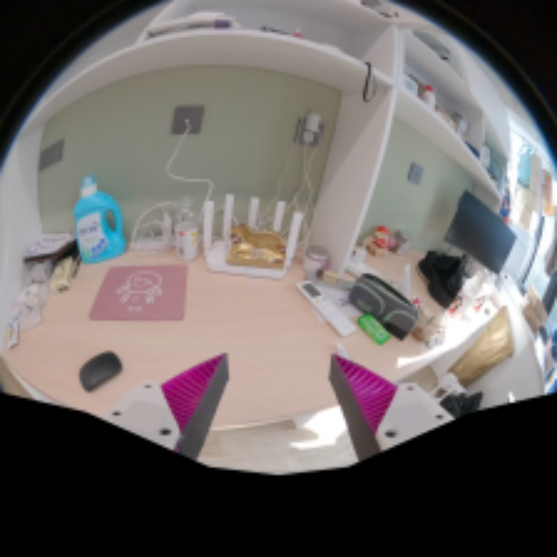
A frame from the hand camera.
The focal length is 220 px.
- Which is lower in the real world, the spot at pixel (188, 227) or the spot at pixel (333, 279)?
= spot at pixel (333, 279)
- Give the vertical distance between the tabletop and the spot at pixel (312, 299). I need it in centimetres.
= 1.9
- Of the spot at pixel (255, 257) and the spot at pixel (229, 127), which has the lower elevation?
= spot at pixel (255, 257)
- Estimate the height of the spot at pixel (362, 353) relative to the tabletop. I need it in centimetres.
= 0.0
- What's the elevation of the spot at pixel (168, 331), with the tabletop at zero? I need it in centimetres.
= 0.0
